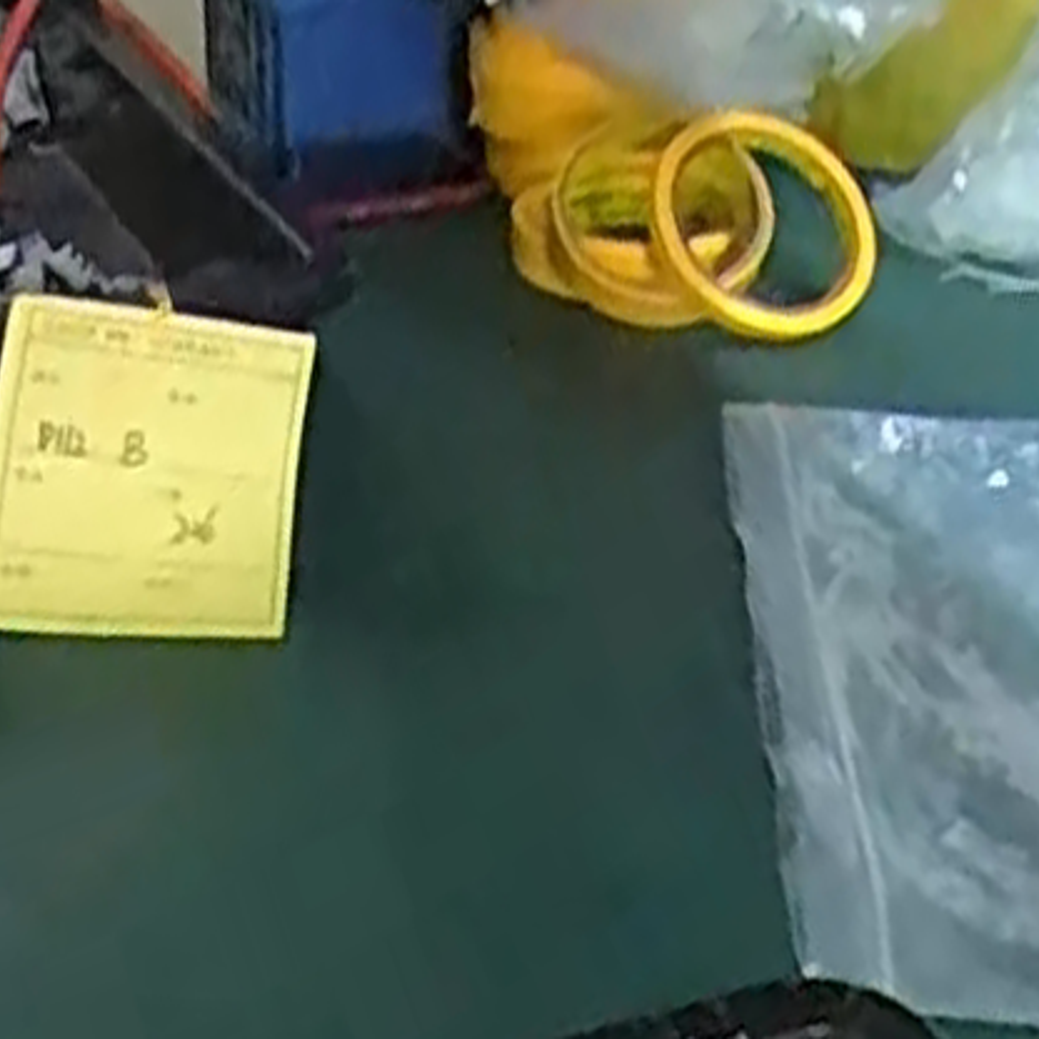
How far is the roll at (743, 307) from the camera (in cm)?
79.0
